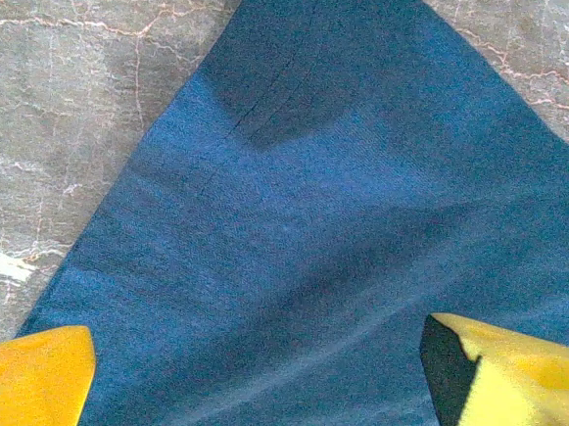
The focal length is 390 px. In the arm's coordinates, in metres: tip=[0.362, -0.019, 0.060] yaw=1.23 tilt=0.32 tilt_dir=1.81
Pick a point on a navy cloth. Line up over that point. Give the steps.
Navy cloth: pixel (346, 180)
Where the gripper would land: (221, 256)
Error right in the image: about 0.046 m
Error up in the image: about 0.024 m
Image right, in the arm's axes = (cos(yaw), sin(yaw)) = (cos(1.23), sin(1.23)) = (0.334, 0.942)
Image up, in the arm's axes = (-sin(yaw), cos(yaw)) = (-0.942, 0.334)
Move = error right * image right + error up * image up = 0.046 * (0.334, 0.942) + 0.024 * (-0.942, 0.334) = (-0.007, 0.051) m
Goal = tip + move = (0.362, -0.019) + (-0.007, 0.051) = (0.355, 0.032) m
Length of the move = sqrt((-0.007)^2 + 0.051^2) = 0.051 m
Already lined up (within 0.02 m)? 0.051 >= 0.02, so no
